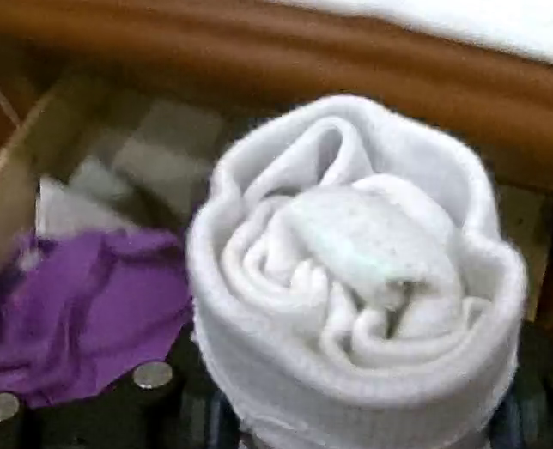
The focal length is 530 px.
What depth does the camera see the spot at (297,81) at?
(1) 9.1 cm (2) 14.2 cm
(2) 14.2 cm
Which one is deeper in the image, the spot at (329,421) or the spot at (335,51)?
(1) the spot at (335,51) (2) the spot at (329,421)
(1) the spot at (335,51)
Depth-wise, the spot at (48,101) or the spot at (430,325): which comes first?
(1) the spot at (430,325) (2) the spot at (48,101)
(1) the spot at (430,325)
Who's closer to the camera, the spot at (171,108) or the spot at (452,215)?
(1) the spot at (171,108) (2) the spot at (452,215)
(2) the spot at (452,215)
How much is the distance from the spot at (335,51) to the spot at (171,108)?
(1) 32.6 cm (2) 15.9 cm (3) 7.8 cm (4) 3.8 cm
(1) 32.6 cm
